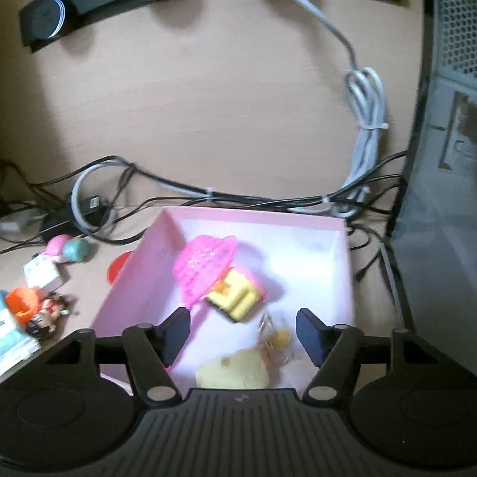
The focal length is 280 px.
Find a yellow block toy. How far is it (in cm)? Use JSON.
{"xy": [235, 295], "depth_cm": 22.4}
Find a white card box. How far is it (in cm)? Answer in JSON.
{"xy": [42, 275], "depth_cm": 28.5}
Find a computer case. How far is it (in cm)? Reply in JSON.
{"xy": [466, 205], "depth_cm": 15.0}
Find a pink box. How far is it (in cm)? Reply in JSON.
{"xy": [250, 216], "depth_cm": 26.8}
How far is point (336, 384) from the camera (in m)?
0.058
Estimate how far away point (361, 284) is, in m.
0.269
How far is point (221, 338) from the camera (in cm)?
23.6
